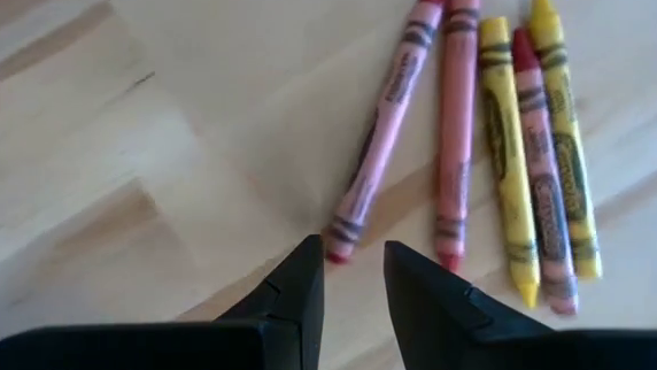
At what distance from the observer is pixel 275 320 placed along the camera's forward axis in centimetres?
6.1

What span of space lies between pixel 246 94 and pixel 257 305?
0.220 ft

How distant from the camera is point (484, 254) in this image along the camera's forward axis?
122mm

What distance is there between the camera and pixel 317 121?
0.373 feet

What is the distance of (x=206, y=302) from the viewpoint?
0.117 meters

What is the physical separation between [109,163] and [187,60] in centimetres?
3.8

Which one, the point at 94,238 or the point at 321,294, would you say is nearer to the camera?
the point at 321,294

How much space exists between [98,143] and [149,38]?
0.034 meters

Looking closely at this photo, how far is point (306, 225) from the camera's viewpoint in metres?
0.117

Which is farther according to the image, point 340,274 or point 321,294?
point 340,274

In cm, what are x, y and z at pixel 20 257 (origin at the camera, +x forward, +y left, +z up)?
(11.1, 9.3, -2.2)

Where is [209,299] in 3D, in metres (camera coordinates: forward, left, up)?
(0.117, 0.038, -0.036)

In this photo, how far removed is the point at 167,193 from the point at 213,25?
0.168 feet

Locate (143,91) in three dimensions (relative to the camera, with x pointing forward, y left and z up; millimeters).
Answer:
(109, 54, 27)

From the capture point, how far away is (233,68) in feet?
0.361

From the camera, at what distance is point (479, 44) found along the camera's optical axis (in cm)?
11.1

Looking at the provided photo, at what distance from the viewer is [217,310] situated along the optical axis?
0.386 ft

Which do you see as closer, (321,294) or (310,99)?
(321,294)

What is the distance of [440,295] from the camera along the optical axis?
0.234 feet

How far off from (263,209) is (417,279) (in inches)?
2.14

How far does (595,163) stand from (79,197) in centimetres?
16.3
